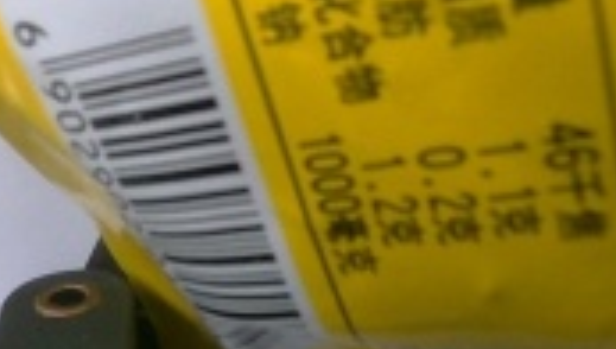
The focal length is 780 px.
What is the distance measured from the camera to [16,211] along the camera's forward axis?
21.1 centimetres

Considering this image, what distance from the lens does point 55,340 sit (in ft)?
0.241

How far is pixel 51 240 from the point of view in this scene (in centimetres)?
20.3

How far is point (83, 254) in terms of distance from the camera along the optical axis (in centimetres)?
19.8

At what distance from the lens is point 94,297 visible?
0.080 metres
